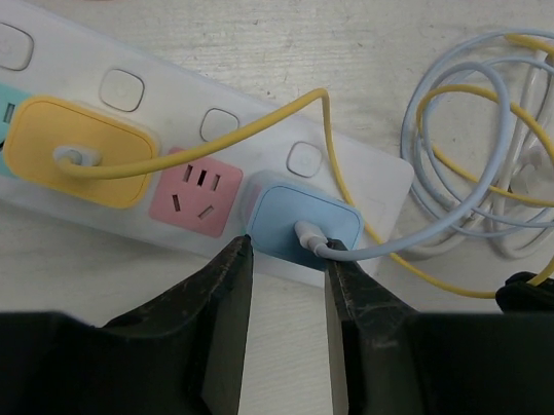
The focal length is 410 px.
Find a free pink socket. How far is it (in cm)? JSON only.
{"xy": [195, 191], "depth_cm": 17.7}
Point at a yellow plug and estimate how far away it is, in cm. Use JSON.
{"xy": [47, 122], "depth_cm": 14.4}
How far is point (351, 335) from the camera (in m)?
0.068
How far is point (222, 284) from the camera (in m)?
0.098
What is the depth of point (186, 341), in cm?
6.6
